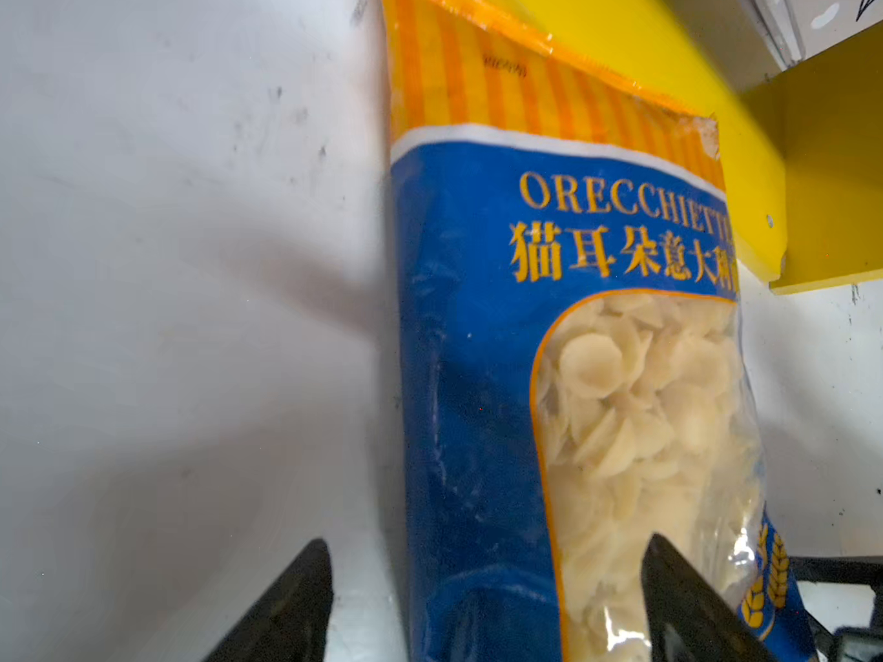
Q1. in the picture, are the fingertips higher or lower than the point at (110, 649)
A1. In the picture, the fingertips appear higher than the point at (110, 649).

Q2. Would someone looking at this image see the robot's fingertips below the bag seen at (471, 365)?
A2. Yes.

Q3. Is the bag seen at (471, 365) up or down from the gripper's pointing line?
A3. To aim directly at the bag seen at (471, 365), the end effector must shift, in its own frame, up.

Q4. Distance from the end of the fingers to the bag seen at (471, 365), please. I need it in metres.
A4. The fingertips are 0.041m from the bag seen at (471, 365).

